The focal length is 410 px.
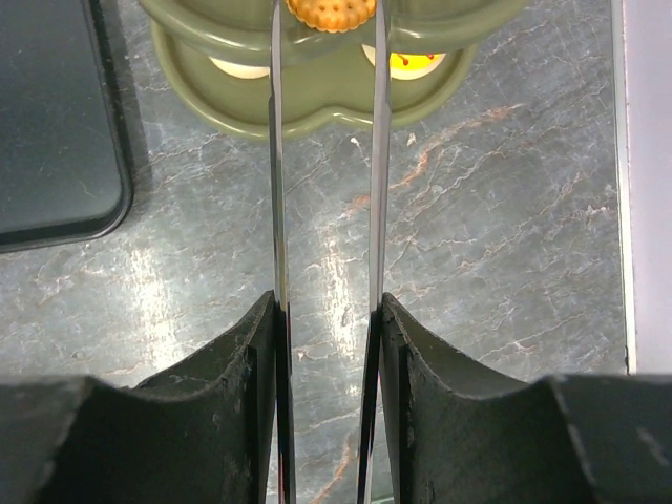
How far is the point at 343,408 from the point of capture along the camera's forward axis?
0.368 meters

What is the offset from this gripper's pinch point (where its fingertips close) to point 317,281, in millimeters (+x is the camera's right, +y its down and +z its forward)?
(-12, 7, 201)

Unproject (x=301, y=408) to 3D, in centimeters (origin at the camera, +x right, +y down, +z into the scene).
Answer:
(-2.9, 13.8, 36.4)

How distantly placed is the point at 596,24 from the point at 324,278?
1.040ft

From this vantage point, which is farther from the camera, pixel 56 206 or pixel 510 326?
pixel 510 326

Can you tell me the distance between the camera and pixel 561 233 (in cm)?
36.9

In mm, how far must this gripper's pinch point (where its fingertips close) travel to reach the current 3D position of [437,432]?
89

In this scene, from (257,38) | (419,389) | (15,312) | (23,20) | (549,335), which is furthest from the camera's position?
(549,335)

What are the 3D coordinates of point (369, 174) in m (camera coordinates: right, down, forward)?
(0.029, -0.065, 0.342)

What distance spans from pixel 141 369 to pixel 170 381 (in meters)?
0.308

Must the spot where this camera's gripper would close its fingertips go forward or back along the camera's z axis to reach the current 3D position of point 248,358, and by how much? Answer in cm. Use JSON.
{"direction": "back", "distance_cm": 6.0}

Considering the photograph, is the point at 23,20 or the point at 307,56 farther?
the point at 23,20

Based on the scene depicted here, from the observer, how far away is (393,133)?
1.116 feet

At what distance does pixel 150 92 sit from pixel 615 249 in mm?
424

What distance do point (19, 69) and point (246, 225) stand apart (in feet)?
0.658

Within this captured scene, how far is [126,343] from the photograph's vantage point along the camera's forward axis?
33.9cm

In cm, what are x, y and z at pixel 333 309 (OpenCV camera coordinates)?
(-0.1, 4.8, 35.5)

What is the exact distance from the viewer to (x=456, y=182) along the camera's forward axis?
0.352m

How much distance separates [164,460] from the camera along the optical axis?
5.1cm

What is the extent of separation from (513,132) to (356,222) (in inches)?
6.15

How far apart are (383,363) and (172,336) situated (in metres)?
0.268

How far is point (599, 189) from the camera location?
367mm

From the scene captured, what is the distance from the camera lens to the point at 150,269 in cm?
33.3

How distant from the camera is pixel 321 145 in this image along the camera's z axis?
0.335 m

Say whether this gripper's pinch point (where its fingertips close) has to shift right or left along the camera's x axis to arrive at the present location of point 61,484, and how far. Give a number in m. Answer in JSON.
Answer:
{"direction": "left", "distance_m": 0.020}

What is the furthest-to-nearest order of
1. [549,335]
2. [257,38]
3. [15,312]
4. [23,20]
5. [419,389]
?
[549,335] > [15,312] > [23,20] > [257,38] > [419,389]

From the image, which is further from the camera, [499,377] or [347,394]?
[347,394]
